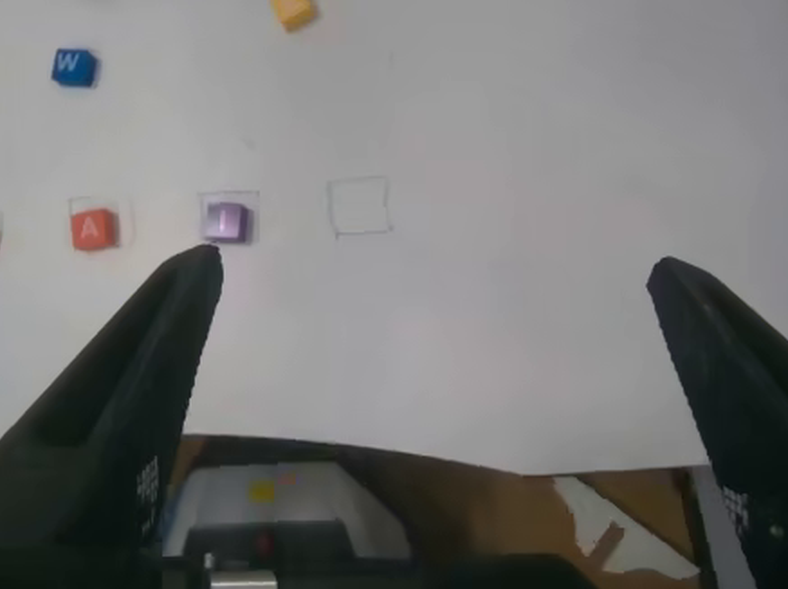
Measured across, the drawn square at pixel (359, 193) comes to 49mm.
